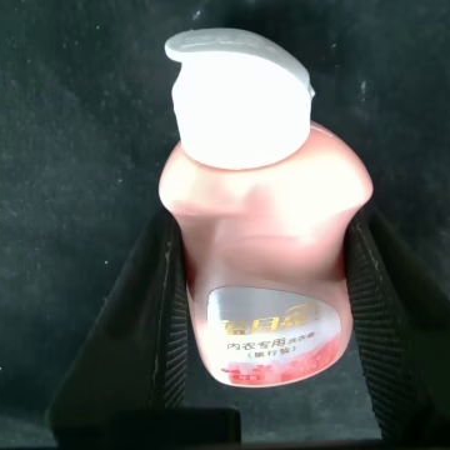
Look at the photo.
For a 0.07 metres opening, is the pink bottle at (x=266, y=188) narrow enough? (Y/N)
Y

